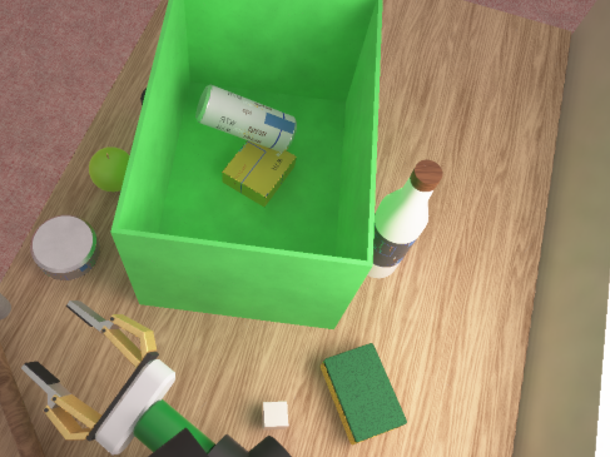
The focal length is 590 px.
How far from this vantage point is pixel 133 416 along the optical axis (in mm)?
587

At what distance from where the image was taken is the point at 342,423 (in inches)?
28.65

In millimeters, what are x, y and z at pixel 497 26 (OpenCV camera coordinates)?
(334, -352, 1064)

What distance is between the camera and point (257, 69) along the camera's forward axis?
89.2 centimetres

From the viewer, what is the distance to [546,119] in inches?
38.74

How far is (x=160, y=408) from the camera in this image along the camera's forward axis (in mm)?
589

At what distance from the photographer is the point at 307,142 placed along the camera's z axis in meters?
0.903

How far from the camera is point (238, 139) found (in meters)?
0.890

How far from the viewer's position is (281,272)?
0.618m

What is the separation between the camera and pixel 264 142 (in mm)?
814

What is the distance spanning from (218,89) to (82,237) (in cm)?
26.7

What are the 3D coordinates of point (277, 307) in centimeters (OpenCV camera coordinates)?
(-3.5, 9.7, 72.0)

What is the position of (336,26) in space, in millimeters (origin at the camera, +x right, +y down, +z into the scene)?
(40, -273, 807)

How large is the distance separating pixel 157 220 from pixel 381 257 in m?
0.303
